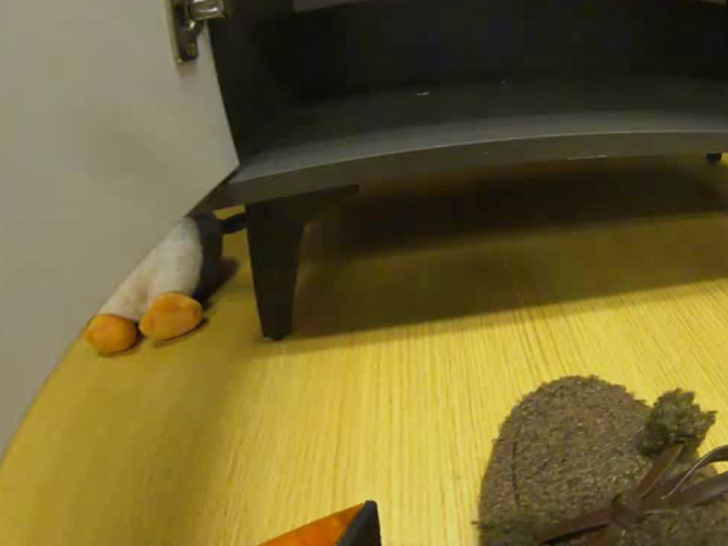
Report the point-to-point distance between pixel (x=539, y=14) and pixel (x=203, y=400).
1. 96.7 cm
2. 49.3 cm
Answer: 2
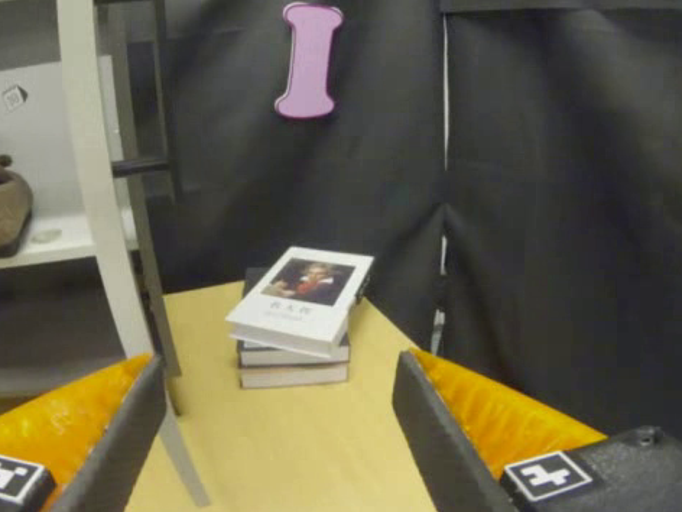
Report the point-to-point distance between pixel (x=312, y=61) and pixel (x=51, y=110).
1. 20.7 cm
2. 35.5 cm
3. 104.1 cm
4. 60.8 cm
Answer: 4
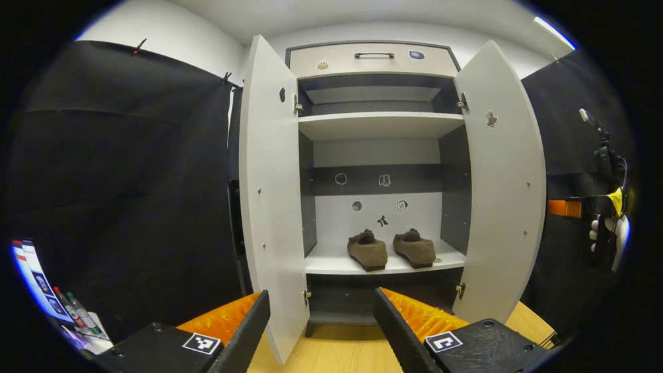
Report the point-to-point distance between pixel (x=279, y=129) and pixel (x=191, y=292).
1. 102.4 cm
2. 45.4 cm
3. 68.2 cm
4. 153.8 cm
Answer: 1
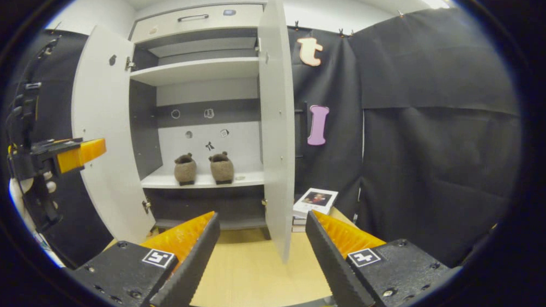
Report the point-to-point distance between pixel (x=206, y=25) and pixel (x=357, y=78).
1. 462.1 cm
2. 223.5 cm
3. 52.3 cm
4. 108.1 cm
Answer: 4
